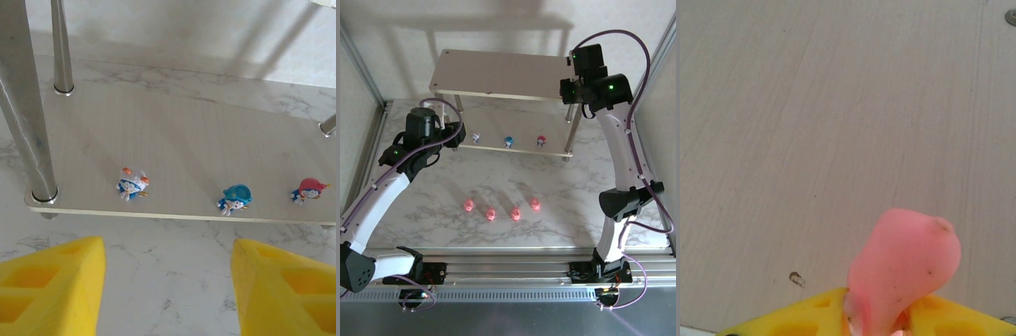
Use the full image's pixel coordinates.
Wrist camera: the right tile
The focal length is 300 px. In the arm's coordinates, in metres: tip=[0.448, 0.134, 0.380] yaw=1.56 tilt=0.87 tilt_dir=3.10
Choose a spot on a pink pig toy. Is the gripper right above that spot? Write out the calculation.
Pink pig toy: at (906, 262)
Where the gripper would land: (876, 304)
Error right in the image ~ 0.008 m
Error up in the image ~ 0.010 m
Image right, in the arm's axes = (cos(yaw), sin(yaw)) = (cos(1.56), sin(1.56)) = (0.011, 1.000)
Image up, in the arm's axes = (-sin(yaw), cos(yaw)) = (-1.000, 0.011)
Move = error right * image right + error up * image up = 0.008 * (0.011, 1.000) + 0.010 * (-1.000, 0.011) = (-0.010, 0.008) m
Target = tip + move = (0.448, 0.134) + (-0.010, 0.008) = (0.438, 0.142) m
Length of the move = sqrt((-0.010)**2 + 0.008**2) = 0.013 m
Lined up (within 0.02 m)? 0.013 < 0.02, so yes
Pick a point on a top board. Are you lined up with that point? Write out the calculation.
Top board: at (821, 116)
Where the gripper would land: (876, 304)
Error right in the image ~ -0.025 m
Error up in the image ~ 0.081 m
Image right, in the arm's axes = (cos(yaw), sin(yaw)) = (cos(1.56), sin(1.56)) = (0.011, 1.000)
Image up, in the arm's axes = (-sin(yaw), cos(yaw)) = (-1.000, 0.011)
Move = error right * image right + error up * image up = -0.025 * (0.011, 1.000) + 0.081 * (-1.000, 0.011) = (-0.081, -0.024) m
Target = tip + move = (0.448, 0.134) + (-0.081, -0.024) = (0.367, 0.110) m
Length of the move = sqrt((-0.081)**2 + (-0.024)**2) = 0.084 m
Lined up (within 0.02 m)? 0.084 >= 0.02, so no
